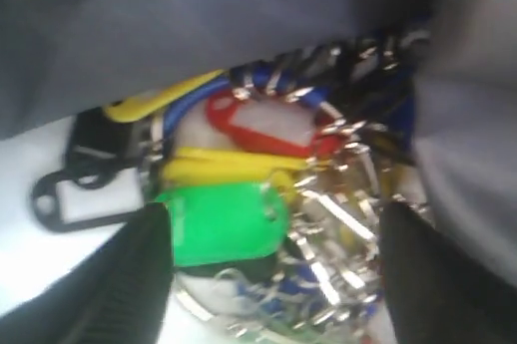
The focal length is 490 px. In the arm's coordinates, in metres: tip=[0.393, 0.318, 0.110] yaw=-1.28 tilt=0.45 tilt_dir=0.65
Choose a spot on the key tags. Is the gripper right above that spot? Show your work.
Key tags: at (227, 221)
Going straight down, the gripper lands at: (292, 223)
Error right in the image ≈ -0.020 m
Error up in the image ≈ 0.000 m
Image right, in the arm's axes = (cos(yaw), sin(yaw)) = (cos(-1.28), sin(-1.28)) = (0.287, -0.958)
Image up, in the arm's axes = (-sin(yaw), cos(yaw)) = (0.958, 0.287)
Move = error right × image right + error up × image up = -0.020 × (0.287, -0.958) + 0.000 × (0.958, 0.287) = (-0.006, 0.019) m
Target = tip + move = (0.393, 0.318) + (-0.006, 0.019) = (0.387, 0.337) m
Distance to move = √((-0.006)² + 0.019²) = 0.01992 m
Lined up (within 0.02 m)? 0.01992 < 0.02, so yes
